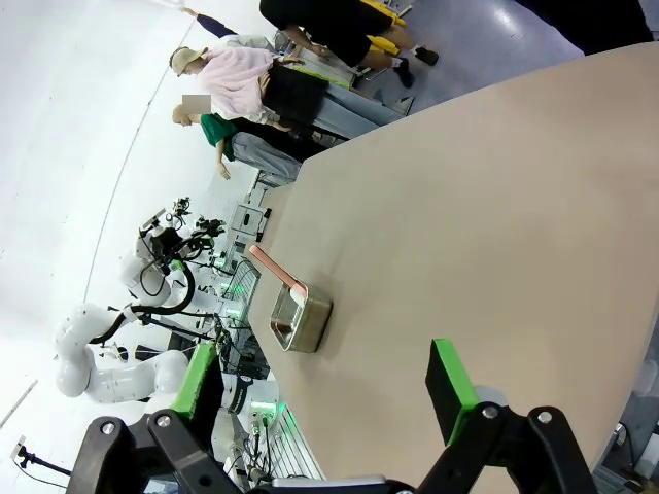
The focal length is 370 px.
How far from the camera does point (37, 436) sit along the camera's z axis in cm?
259.1

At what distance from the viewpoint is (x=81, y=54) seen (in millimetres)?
3914

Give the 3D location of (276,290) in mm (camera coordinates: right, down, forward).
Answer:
(-153, 106, 1047)

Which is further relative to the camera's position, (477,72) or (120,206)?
(120,206)

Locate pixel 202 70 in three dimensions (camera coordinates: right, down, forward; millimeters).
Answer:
(-747, -1065, 1916)

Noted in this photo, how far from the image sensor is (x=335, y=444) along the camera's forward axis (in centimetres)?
49.8

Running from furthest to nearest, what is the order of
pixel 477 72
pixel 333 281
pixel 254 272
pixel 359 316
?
1. pixel 254 272
2. pixel 477 72
3. pixel 333 281
4. pixel 359 316

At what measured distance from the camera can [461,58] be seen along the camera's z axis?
2025 mm

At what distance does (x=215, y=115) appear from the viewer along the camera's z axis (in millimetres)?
2779

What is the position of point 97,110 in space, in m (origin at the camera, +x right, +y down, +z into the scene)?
(-3.151, -1.927, 4.111)

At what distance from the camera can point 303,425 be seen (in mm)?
612

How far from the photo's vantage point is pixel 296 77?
6.738 feet

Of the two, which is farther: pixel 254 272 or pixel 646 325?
pixel 254 272

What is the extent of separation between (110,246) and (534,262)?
16.678 feet

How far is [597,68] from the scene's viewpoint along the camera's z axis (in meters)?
0.280

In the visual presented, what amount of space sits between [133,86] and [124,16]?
4.016 ft

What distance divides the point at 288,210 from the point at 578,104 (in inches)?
40.02

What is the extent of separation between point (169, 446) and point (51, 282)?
5.479 metres

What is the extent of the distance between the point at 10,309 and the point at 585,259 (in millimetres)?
5980

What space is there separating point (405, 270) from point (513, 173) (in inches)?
7.83

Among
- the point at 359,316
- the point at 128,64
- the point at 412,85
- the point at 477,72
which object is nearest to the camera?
the point at 359,316

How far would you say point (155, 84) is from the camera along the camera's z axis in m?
4.345

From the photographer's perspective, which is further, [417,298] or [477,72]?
[477,72]
